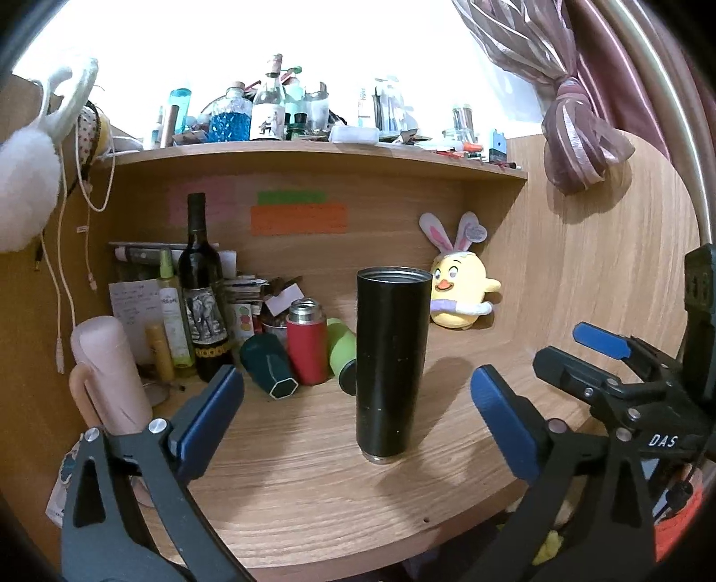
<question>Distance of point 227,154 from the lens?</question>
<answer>About 313 mm</answer>
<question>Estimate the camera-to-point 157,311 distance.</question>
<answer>About 363 mm</answer>
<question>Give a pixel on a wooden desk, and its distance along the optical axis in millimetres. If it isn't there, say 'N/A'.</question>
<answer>313,502, 213 mm</answer>
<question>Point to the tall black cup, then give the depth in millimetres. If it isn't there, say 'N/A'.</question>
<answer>388,365, 211 mm</answer>
